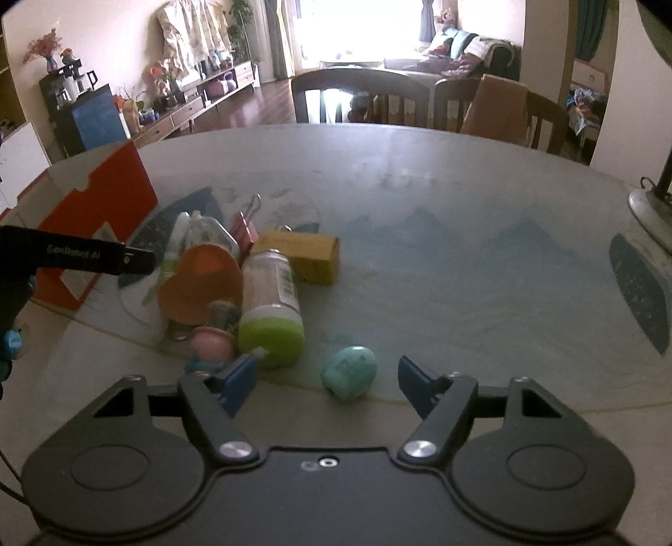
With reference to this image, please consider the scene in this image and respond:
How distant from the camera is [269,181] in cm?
39.6

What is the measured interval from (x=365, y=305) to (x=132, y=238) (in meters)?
0.313

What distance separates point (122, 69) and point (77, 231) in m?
3.026

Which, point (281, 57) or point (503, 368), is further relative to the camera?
point (281, 57)

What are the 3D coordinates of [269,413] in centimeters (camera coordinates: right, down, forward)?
(-4.1, 8.6, 19.9)

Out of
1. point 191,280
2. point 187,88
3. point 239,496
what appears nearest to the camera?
point 239,496

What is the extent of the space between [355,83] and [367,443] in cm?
96.8

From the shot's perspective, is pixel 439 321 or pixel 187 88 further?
pixel 187 88

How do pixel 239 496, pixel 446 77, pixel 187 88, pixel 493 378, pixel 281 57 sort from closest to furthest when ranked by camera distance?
pixel 239 496 → pixel 493 378 → pixel 446 77 → pixel 187 88 → pixel 281 57

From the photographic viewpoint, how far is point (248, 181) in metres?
0.403

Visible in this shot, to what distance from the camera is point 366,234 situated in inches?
12.14

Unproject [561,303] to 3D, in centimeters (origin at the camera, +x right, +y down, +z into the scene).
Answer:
(21.5, 1.4, 23.2)

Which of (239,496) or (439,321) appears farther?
(439,321)

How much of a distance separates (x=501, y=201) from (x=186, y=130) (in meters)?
3.359

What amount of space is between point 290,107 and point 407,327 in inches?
131.79

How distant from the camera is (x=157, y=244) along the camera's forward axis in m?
0.333

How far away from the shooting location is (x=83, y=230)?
0.898ft

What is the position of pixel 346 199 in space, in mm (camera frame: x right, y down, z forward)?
(19, -102, 352)

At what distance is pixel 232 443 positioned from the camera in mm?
57

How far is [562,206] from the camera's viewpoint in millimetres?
325

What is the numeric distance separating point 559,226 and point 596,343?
0.544 feet

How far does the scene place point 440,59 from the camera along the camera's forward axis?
5.001 feet

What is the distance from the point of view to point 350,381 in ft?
0.621
